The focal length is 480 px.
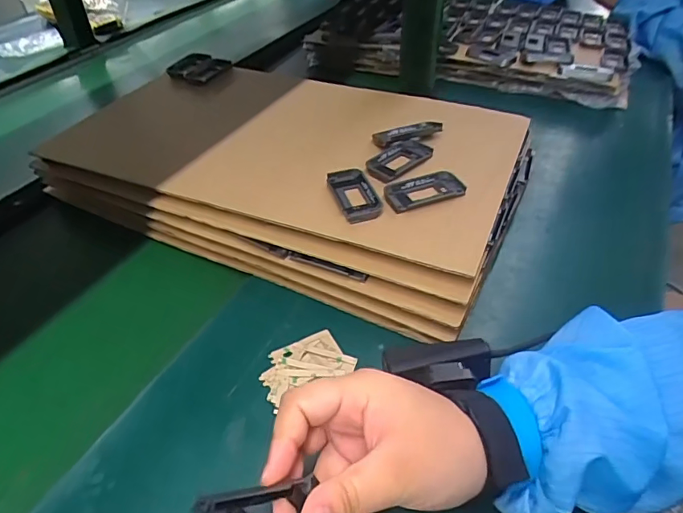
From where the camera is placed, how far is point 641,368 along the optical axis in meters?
0.288

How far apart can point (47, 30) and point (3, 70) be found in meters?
0.237

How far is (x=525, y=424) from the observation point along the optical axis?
280 mm

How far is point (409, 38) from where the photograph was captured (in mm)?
683

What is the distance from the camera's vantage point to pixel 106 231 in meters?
0.630

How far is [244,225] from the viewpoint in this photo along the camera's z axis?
45.9 centimetres

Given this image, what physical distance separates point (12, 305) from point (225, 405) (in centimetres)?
46.6

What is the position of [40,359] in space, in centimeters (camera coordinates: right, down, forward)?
(-27.6, 9.5, 44.1)

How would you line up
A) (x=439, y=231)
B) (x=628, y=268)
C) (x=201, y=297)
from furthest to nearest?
(x=439, y=231) > (x=628, y=268) > (x=201, y=297)

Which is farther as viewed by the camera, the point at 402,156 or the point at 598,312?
the point at 402,156

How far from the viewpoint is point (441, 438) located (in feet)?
0.829

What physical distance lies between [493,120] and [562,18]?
1.301 feet

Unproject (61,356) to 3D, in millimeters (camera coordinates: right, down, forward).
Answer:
(-259, 92, 444)

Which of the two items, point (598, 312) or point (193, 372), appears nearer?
point (598, 312)

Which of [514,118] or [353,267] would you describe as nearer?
[353,267]

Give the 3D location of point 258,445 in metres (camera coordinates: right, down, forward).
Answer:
(-0.061, 0.139, 0.354)

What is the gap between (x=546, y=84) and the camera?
0.701m

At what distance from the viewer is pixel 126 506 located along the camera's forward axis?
0.316 metres

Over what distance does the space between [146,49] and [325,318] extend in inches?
39.87

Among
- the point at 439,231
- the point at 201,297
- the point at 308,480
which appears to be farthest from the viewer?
the point at 439,231

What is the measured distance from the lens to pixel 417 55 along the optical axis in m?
0.721

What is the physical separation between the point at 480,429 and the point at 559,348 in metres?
0.089

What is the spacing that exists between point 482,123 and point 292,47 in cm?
47.8
